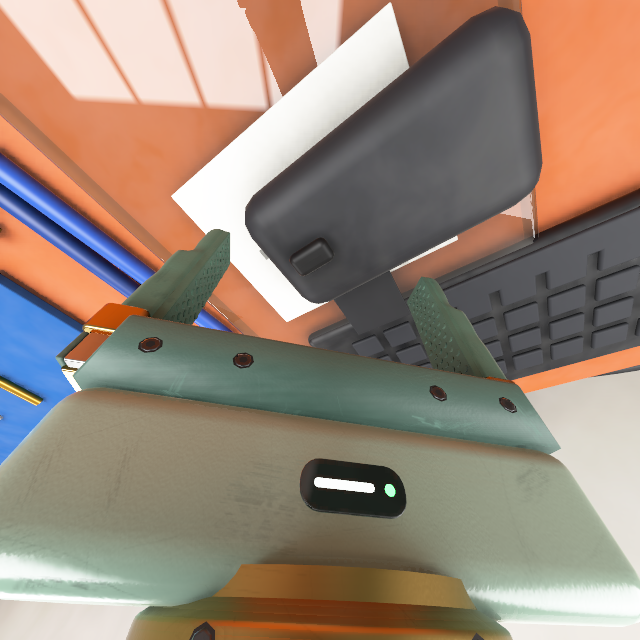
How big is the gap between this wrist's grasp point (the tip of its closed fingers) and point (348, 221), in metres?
0.039

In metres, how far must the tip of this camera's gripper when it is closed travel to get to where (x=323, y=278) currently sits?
0.040

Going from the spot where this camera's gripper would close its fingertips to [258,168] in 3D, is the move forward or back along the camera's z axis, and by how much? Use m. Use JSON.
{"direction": "forward", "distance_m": 0.032}

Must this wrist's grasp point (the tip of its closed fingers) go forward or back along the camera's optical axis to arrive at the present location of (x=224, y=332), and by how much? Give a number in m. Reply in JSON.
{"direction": "back", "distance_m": 0.085}

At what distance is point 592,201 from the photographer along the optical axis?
0.672 ft

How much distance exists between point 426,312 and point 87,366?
135mm

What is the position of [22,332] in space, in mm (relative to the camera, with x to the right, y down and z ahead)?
(-352, 15, 299)

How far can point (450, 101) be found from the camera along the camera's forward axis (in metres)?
0.124

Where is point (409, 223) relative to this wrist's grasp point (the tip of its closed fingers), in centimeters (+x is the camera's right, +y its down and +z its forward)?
(5.4, -3.2, 1.2)

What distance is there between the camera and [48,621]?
3.730 ft

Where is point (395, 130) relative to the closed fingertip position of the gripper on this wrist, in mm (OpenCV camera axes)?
(36, -69, -18)

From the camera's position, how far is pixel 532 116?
0.427ft

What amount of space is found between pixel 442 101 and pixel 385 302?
157mm

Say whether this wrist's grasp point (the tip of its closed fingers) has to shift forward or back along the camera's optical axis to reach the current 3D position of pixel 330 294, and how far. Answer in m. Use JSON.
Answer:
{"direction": "forward", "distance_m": 0.052}

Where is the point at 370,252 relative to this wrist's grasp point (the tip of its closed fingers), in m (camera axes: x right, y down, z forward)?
(0.031, -0.017, 0.026)

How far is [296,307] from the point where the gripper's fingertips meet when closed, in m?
0.118

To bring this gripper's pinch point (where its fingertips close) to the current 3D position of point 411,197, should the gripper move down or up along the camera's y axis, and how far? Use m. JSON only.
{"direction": "up", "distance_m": 0.044}

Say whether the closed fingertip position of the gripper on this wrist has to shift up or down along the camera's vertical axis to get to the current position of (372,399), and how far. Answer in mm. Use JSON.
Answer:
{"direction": "down", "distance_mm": 49}

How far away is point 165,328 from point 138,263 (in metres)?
0.231

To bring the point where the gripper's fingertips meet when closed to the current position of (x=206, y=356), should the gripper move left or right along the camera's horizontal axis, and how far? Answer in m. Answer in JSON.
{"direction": "left", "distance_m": 0.030}
